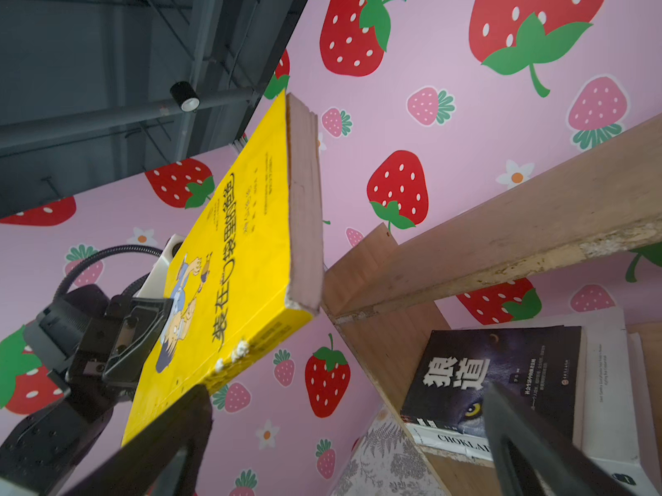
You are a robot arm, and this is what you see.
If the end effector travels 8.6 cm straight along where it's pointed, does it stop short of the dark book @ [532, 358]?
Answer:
Yes.
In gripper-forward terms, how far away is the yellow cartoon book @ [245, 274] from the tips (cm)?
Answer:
3.8 cm.
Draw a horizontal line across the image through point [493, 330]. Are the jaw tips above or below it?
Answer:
Below.
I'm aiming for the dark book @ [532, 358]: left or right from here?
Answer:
Right.
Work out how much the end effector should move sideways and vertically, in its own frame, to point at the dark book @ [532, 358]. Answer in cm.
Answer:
22.5 cm to the right / 18.0 cm down.
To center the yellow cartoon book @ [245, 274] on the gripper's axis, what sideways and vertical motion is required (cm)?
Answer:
4.2 cm to the left / 2.3 cm up.
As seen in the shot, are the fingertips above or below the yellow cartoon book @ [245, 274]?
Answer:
Below.
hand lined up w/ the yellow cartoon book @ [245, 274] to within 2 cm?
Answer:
No.
